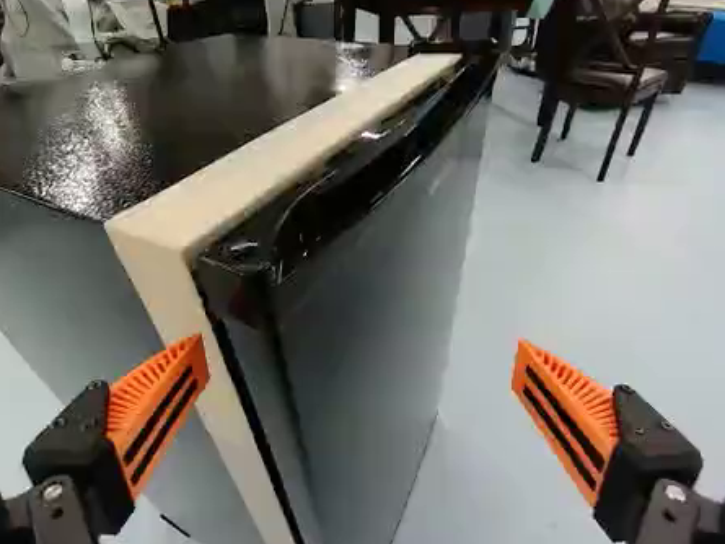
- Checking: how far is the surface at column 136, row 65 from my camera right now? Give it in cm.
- Around 44.7 cm.
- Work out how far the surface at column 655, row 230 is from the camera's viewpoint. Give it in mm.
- The camera is 1582 mm from the surface at column 655, row 230.
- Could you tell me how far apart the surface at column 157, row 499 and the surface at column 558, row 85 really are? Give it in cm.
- About 229.4 cm, straight-line.
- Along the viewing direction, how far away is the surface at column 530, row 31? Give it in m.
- I'd estimate 3.960 m.
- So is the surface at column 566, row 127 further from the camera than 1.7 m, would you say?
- Yes
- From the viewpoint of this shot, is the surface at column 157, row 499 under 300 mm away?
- No
